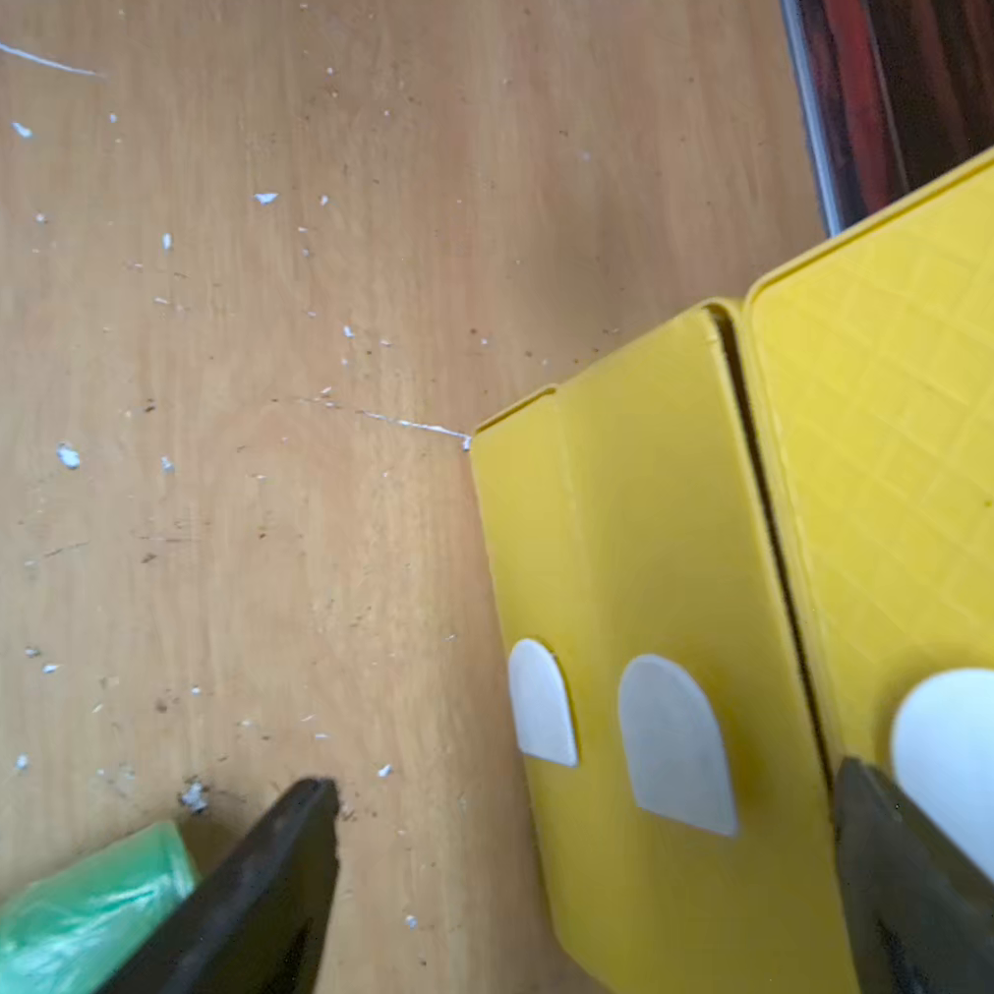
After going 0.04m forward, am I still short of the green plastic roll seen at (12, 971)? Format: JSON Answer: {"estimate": false}
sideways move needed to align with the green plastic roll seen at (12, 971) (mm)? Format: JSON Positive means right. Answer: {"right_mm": -127}
